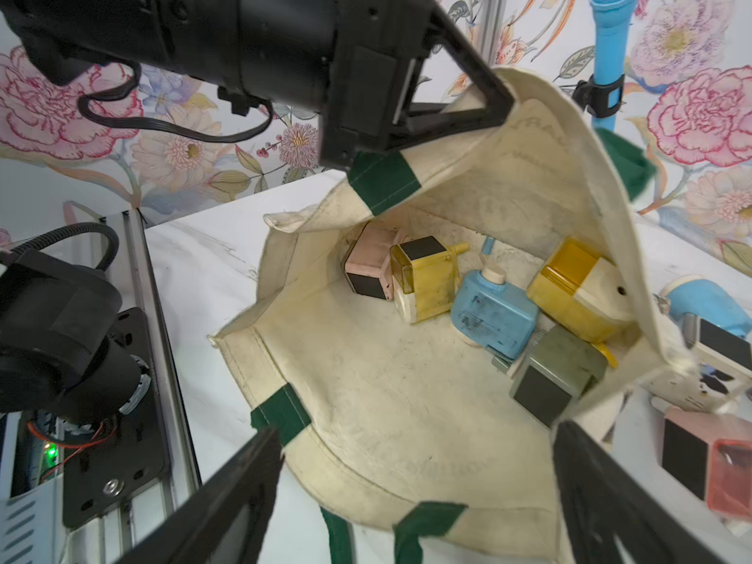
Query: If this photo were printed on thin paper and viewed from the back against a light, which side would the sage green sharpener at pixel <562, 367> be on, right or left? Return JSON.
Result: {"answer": "left"}
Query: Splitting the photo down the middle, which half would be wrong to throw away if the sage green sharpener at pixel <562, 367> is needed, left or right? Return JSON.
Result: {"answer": "right"}
